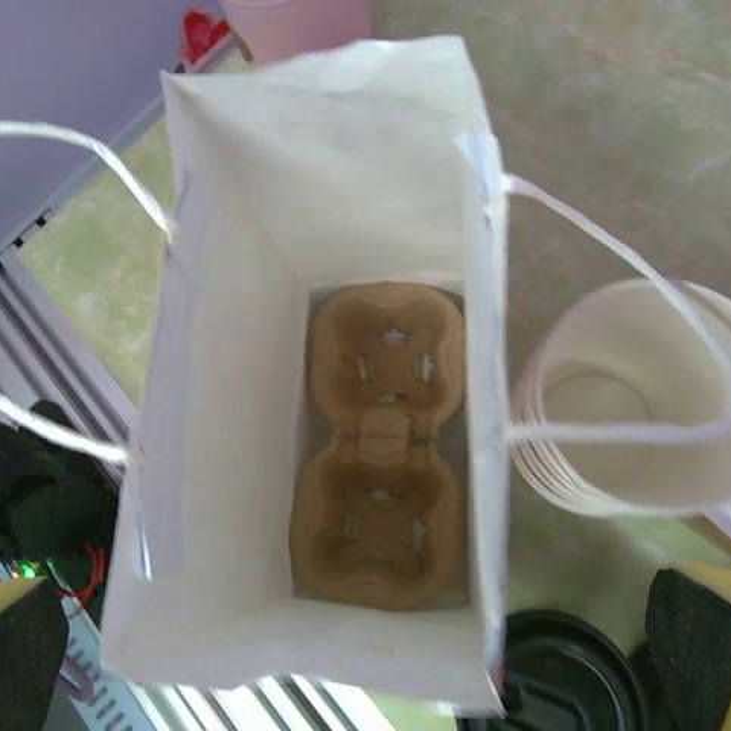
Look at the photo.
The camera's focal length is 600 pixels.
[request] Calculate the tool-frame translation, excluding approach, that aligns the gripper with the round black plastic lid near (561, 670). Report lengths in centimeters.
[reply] Shift 10.0 cm right and 17.2 cm down.
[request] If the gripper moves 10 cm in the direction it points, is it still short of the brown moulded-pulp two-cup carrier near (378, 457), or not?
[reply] yep
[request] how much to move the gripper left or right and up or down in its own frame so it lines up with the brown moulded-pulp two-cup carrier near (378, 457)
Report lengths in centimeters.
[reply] Shift 2.1 cm right and 14.7 cm down.
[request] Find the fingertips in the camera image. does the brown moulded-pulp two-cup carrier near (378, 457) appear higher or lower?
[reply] In the camera image, the brown moulded-pulp two-cup carrier near (378, 457) appears higher than the fingertips.
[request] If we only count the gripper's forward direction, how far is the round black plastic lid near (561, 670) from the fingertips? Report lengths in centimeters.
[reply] Estimated 12.1 cm.
